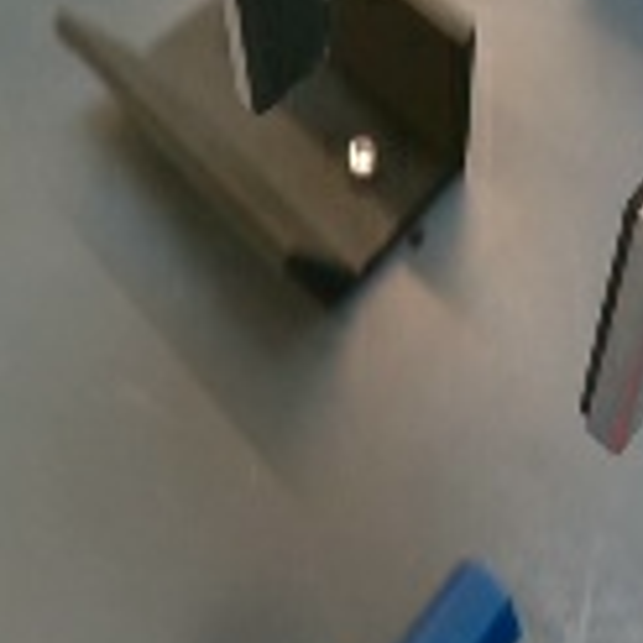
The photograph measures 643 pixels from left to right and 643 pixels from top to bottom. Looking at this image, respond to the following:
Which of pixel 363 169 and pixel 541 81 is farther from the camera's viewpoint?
pixel 541 81

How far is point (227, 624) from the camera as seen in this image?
229 mm

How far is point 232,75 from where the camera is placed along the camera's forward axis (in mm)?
320

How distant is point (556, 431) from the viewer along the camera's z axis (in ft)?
0.812

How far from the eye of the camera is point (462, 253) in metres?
0.282

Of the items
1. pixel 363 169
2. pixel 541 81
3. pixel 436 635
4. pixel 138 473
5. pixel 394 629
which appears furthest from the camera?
pixel 541 81

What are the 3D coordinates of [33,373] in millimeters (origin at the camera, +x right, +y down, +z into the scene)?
(-93, 13, 274)

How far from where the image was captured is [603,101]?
1.016 feet

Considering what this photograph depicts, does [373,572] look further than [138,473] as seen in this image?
No

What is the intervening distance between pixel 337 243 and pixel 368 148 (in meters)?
0.029

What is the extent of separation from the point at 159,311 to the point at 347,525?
89 mm

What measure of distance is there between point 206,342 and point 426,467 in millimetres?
80

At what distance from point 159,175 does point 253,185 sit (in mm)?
53

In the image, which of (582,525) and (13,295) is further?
(13,295)

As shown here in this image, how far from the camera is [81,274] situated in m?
0.291

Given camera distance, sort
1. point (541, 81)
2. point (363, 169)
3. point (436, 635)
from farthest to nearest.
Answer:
point (541, 81) > point (363, 169) > point (436, 635)

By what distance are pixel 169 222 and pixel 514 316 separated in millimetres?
124

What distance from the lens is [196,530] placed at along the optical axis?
244 millimetres

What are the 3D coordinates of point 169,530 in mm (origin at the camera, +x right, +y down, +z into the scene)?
(-45, 47, 244)

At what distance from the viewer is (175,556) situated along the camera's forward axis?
0.789ft

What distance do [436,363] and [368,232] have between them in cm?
4.3

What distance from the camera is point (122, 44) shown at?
0.318 m

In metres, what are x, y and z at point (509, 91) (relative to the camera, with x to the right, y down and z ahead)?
(0.073, -0.067, 0.316)
